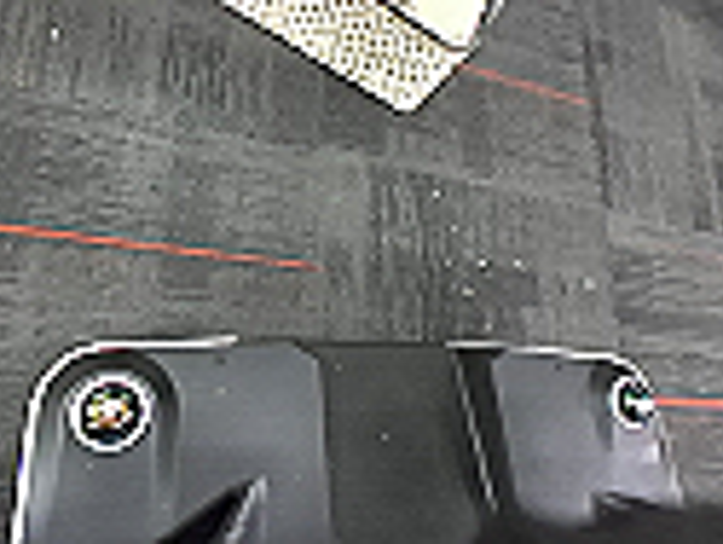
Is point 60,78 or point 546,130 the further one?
point 546,130

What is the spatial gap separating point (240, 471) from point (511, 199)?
30.10 inches

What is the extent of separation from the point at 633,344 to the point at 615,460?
53.6cm

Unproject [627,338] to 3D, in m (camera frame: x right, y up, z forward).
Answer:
(0.519, -0.131, 1.043)

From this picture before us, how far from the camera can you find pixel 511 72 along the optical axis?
3.581ft

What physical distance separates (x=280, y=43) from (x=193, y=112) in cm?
20.7

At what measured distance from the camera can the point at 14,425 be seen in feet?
1.842

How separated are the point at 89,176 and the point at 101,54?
0.187m

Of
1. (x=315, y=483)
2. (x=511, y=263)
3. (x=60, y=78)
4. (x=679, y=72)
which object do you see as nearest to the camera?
(x=315, y=483)

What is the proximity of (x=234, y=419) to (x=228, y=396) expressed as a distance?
2.0 cm

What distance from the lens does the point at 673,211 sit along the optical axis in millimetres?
1208

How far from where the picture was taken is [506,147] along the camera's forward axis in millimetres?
1029

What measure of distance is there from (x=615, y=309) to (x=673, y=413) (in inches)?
9.18

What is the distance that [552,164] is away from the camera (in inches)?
42.32

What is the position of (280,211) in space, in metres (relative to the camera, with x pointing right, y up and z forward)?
(-0.123, 0.092, 0.783)

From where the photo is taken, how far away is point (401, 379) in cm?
54.0

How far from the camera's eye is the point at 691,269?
1183 millimetres

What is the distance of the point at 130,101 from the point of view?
0.721m

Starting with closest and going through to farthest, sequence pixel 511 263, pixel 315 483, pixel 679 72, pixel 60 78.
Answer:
pixel 315 483, pixel 60 78, pixel 511 263, pixel 679 72

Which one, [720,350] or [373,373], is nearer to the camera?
[373,373]

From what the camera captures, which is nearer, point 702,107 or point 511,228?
point 511,228

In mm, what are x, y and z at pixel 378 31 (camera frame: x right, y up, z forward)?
(25, 360, 790)

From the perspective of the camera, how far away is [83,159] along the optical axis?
672 millimetres
